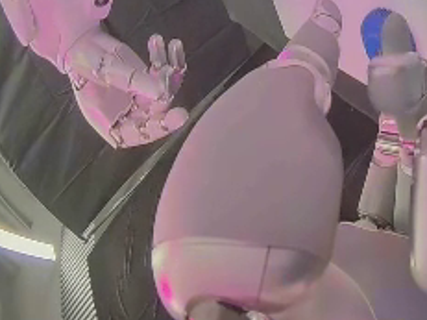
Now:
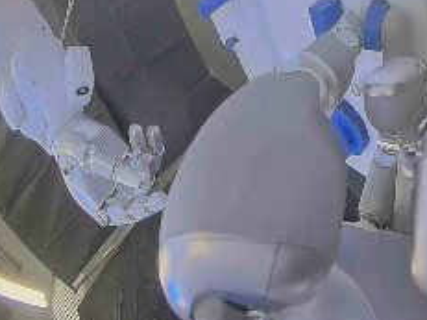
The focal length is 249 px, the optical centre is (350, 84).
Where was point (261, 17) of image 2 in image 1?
out of view
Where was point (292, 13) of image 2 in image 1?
out of view
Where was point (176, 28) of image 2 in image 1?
out of view
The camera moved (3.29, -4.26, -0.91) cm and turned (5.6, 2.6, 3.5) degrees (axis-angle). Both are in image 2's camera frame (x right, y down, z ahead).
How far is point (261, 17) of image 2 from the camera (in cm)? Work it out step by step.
Match in image 1: out of view, so can't triangulate
Depth ≈ 24.3 cm
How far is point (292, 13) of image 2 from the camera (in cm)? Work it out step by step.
Match in image 1: out of view, so can't triangulate
Depth ≈ 20.3 cm
